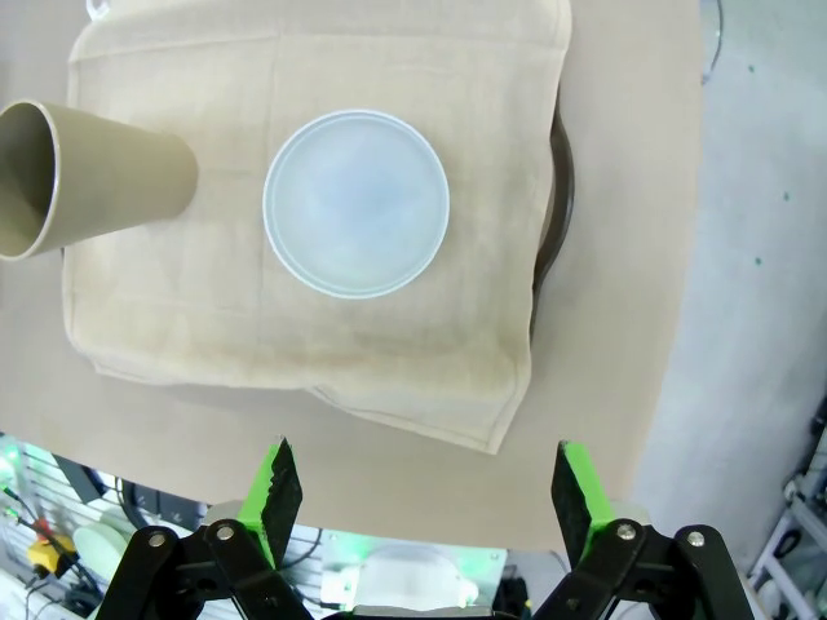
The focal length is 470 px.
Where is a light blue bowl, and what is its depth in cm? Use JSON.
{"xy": [357, 200], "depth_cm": 31.2}
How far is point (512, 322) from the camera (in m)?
0.320
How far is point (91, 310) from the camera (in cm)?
34.1
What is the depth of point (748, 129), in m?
1.069
